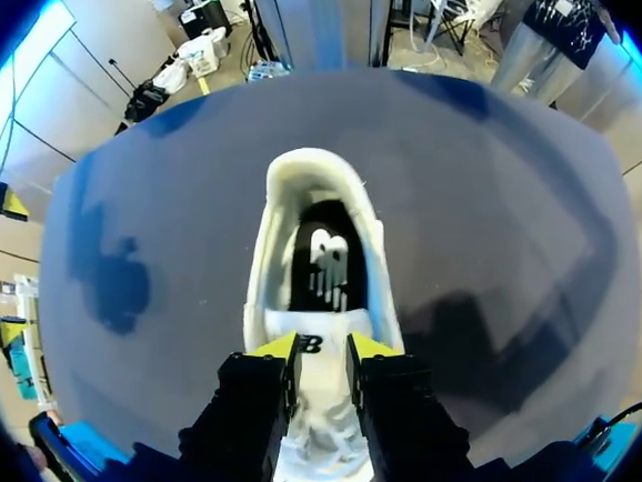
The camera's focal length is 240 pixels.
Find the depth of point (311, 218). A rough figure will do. 7 inches.
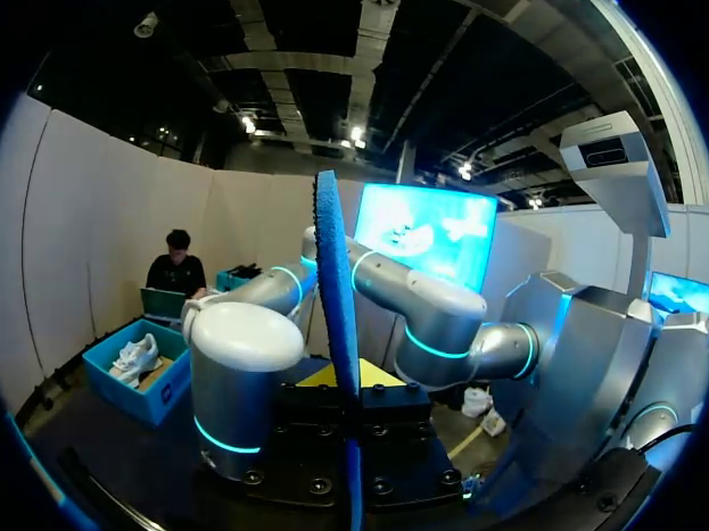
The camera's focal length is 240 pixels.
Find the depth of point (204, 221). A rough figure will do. 98 inches.
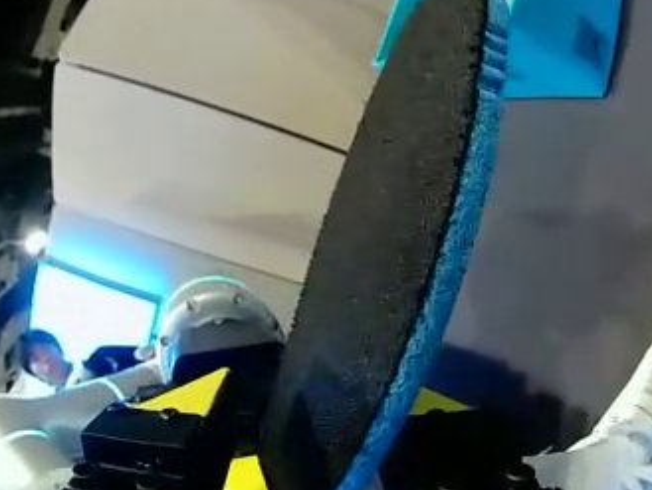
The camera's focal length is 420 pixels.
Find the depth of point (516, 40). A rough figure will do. 12 inches.
